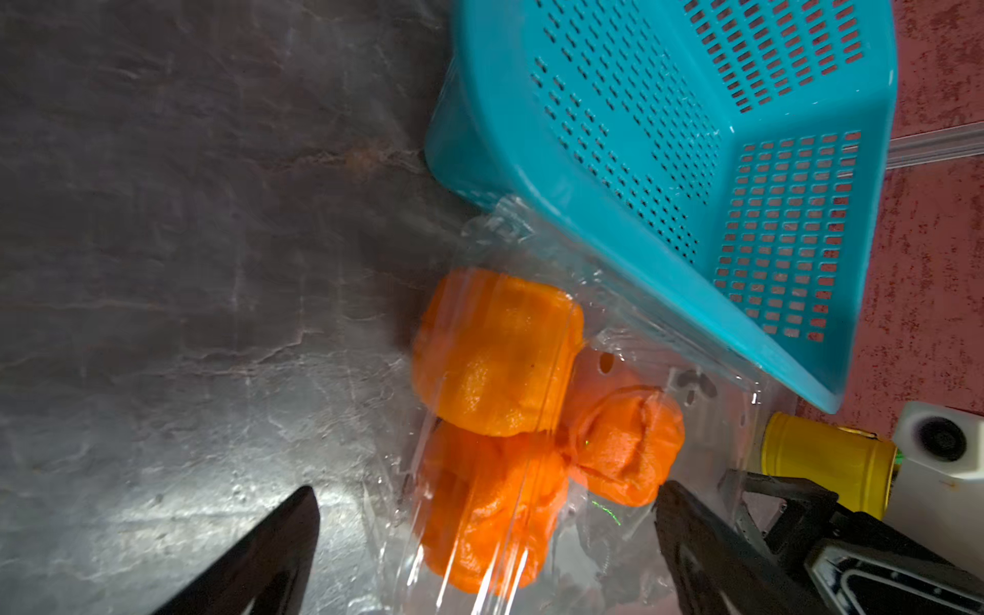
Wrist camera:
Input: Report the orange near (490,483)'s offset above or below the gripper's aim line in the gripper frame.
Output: down: 26 mm
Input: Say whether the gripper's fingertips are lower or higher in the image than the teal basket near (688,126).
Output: lower
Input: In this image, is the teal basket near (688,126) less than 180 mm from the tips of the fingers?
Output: no
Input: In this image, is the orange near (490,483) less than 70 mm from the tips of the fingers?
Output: yes
